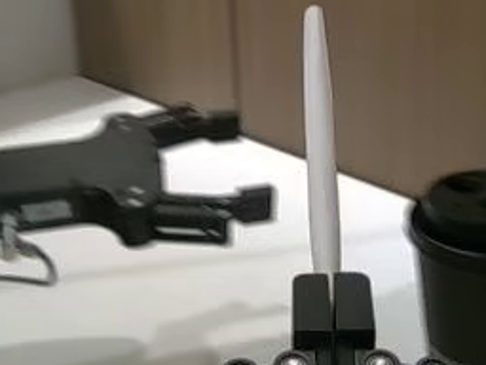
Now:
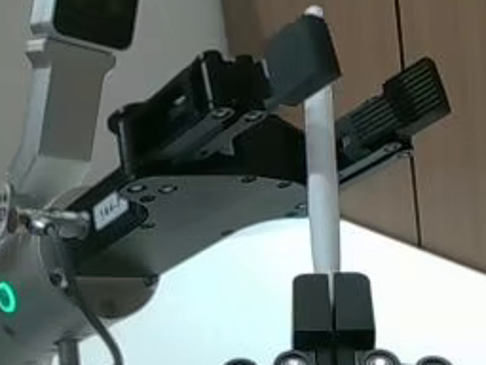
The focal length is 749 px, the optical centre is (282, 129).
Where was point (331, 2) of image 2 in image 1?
out of view
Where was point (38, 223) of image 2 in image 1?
moved
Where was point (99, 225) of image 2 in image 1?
moved
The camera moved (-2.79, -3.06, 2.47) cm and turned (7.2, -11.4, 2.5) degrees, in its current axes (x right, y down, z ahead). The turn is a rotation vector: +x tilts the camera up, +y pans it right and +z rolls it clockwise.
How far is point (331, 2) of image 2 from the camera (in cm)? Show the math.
Match in image 1: out of view, so can't triangulate
Estimated depth ≈ 80.9 cm
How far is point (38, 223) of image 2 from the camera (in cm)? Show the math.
Match in image 1: it moved, so can't triangulate
Estimated depth ≈ 28.9 cm
